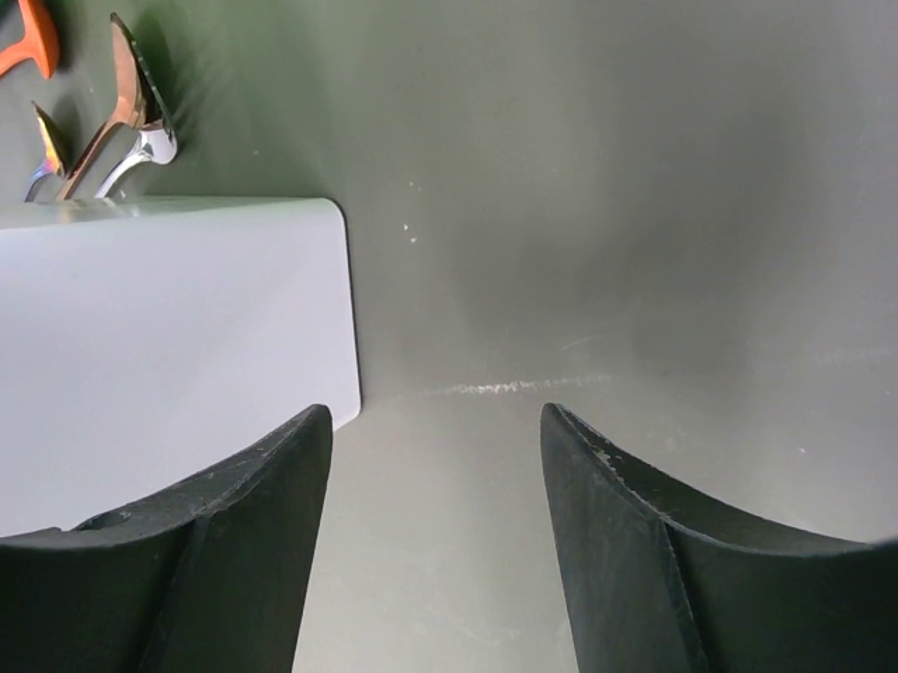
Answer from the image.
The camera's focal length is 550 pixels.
Q: Robot, how far are your fingertips from the bronze-toned spoon at pixel <129, 112> (centimetres)? Roughly is fine. Number only.
A: 21
